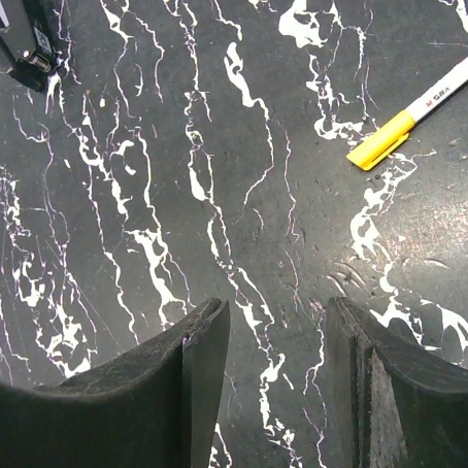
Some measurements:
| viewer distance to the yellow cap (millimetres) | 234 |
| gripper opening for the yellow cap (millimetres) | 15 |
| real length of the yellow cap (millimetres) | 41 |
